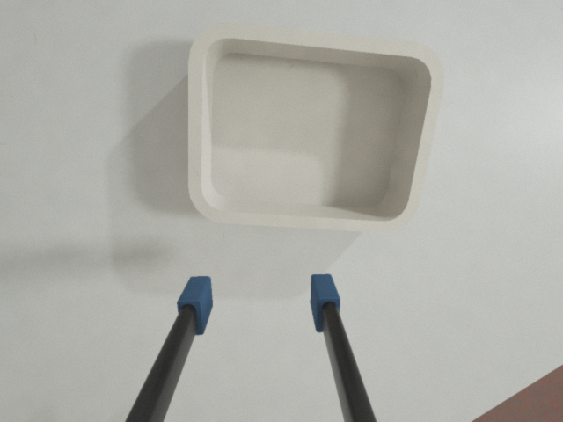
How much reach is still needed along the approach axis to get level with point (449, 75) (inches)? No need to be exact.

3 in

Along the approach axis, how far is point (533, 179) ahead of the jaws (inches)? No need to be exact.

3 in

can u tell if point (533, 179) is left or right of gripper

right

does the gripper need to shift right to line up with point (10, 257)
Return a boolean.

false

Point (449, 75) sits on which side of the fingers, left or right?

right

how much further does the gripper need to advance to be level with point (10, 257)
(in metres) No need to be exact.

0.06 m

